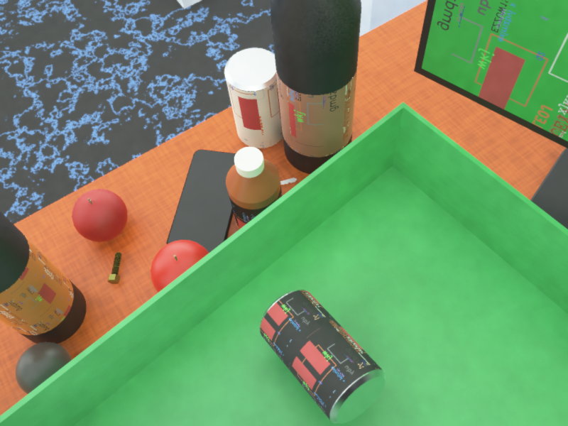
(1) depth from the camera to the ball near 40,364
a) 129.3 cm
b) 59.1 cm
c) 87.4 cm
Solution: b
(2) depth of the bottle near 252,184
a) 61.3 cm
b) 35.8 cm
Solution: a
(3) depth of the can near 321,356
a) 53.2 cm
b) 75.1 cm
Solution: a
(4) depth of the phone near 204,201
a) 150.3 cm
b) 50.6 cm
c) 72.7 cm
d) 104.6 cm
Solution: c
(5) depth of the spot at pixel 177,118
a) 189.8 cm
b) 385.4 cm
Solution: a
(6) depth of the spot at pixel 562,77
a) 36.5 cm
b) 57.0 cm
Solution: b
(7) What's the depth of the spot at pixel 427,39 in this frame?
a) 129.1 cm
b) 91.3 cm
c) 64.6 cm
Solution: c
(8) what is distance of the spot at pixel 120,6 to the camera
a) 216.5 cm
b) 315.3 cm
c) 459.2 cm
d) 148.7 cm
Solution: a
